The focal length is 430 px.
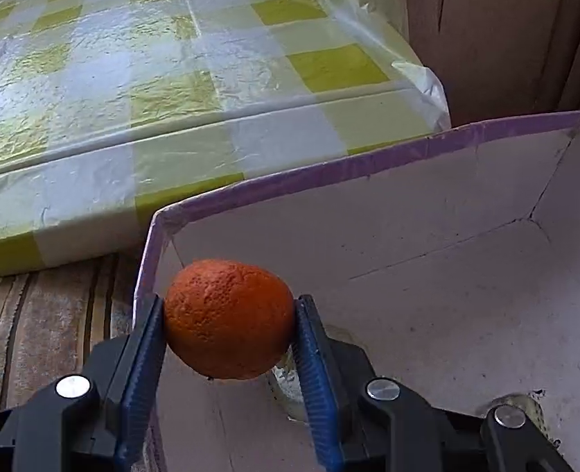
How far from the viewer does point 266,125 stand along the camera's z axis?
238 mm

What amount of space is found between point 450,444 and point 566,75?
84.8 centimetres

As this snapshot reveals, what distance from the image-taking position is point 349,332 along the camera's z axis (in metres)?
0.279

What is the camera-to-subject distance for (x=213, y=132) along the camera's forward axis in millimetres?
235

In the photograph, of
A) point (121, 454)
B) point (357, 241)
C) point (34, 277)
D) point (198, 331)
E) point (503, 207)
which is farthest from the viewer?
point (503, 207)

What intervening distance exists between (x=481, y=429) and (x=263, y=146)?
18.5 cm

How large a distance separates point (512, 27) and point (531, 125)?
53.7 cm

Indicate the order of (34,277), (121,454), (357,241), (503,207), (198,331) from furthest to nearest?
(503,207)
(357,241)
(34,277)
(198,331)
(121,454)

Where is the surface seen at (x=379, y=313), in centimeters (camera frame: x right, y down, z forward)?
(6.3, 5.4, 29.0)

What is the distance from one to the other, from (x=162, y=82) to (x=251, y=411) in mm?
225

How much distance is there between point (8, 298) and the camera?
0.606 ft

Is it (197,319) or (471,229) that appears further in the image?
(471,229)

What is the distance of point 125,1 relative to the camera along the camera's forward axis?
38.3 centimetres

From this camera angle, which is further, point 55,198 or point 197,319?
point 55,198

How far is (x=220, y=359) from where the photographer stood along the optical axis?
10.7cm

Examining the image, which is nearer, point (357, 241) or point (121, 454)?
point (121, 454)

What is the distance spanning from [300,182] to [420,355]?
147mm

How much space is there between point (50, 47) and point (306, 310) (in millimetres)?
361

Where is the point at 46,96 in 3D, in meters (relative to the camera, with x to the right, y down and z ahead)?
(-0.179, -0.103, 0.268)

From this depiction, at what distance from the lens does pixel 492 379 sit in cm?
25.6

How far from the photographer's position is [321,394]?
84 mm

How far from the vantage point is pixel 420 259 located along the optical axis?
314 millimetres

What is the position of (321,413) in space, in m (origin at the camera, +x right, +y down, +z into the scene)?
(0.007, 0.036, 0.083)
